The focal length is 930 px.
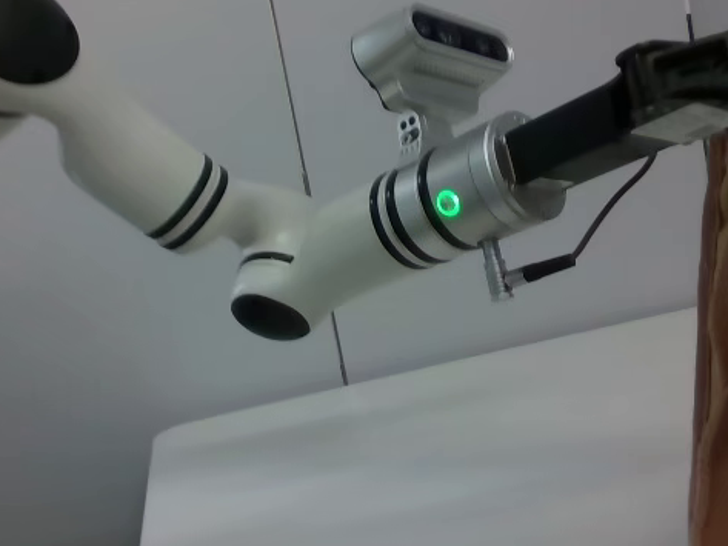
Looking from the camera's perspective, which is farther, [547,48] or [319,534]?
[547,48]

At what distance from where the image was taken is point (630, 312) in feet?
3.246

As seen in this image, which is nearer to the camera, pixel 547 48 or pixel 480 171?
pixel 480 171

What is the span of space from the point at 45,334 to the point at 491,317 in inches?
17.25

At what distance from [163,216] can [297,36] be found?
38.1 cm

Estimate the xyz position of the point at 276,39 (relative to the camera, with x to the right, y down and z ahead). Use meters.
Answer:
(-0.082, -0.218, 0.865)

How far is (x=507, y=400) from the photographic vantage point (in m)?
0.817

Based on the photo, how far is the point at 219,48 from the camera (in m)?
0.855

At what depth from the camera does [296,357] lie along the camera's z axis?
919mm

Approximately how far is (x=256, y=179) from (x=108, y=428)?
10.95 inches

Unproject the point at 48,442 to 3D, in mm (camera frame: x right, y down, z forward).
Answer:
(-299, 161, 879)

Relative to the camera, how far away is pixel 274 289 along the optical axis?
555 mm

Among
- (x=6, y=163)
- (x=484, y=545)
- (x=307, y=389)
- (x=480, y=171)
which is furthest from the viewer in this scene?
(x=307, y=389)

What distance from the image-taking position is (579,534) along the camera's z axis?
57.3 cm

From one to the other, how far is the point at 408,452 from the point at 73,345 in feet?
1.125

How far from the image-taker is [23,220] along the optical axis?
84.0cm

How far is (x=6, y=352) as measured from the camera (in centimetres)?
85.7

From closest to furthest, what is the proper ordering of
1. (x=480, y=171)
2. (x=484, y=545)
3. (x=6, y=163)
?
(x=480, y=171), (x=484, y=545), (x=6, y=163)

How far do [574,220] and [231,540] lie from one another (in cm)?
50.2

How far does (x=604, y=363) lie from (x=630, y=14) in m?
0.347

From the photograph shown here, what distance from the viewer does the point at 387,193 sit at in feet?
1.684

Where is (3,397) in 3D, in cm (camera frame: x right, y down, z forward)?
(-33.6, 11.6, 86.3)
